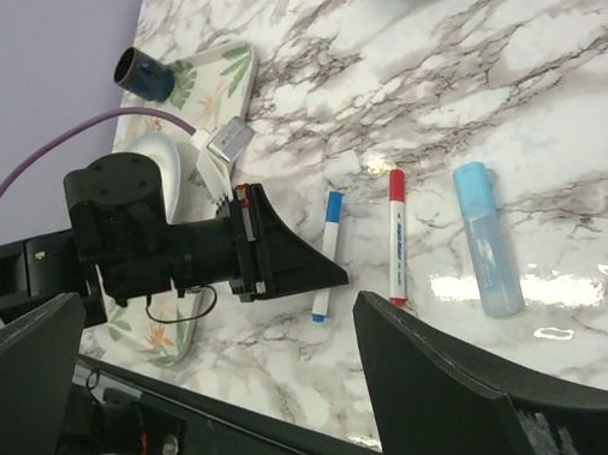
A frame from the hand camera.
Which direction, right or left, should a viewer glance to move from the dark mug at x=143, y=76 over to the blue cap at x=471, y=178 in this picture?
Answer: right
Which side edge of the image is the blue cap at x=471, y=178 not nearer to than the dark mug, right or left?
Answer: left
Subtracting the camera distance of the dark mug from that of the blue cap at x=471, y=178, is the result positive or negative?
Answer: negative
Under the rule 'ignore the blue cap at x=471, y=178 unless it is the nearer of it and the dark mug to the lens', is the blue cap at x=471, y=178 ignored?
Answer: no
